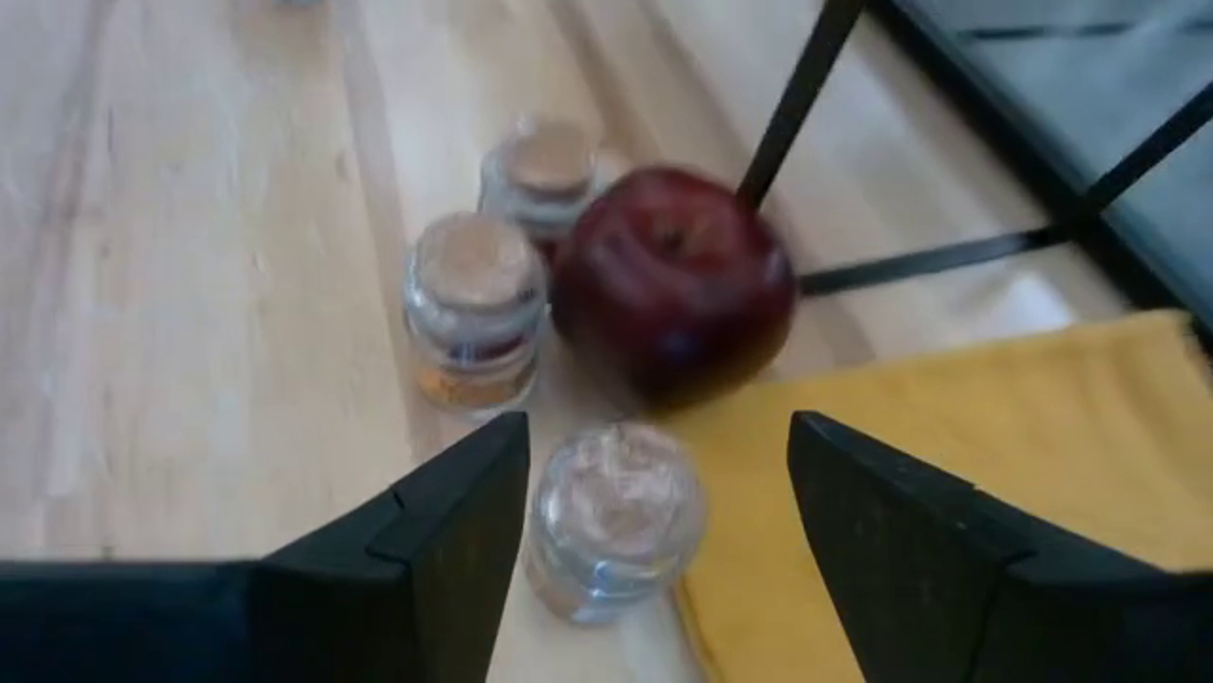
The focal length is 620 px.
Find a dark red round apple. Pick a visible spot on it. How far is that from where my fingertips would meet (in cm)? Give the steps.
Where the fingertips would meet: at (665, 443), depth ≈ 10.9 cm
Dark red round apple: at (675, 281), depth ≈ 15.2 cm
Forward = object depth - fingertip depth = 15.2 - 10.9 = 4.3 cm
Right of the fingertips ≈ 0.7 cm
Down from the fingertips ≈ -3.2 cm
Distance = √(forward² + right² + down²) = √(4.3² + 0.7² + (-3.2)²) = 5.4 cm
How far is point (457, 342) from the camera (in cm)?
16.0
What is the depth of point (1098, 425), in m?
0.229
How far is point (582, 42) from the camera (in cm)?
31.5
